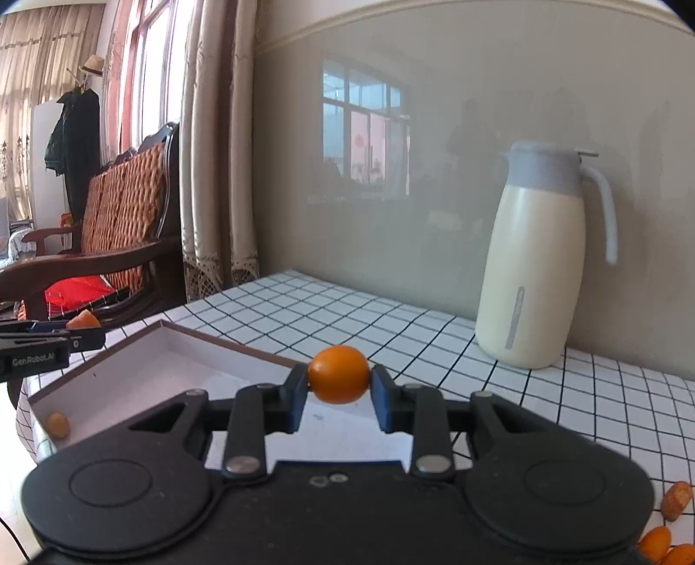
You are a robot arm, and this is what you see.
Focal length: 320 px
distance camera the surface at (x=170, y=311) ~0.49 metres
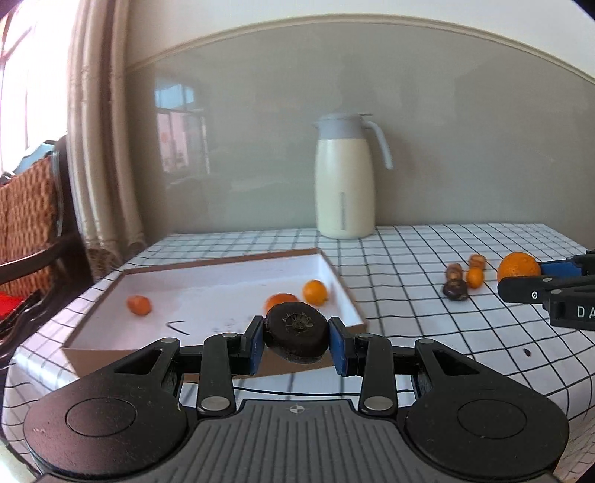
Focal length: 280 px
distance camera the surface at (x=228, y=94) ~0.61 metres
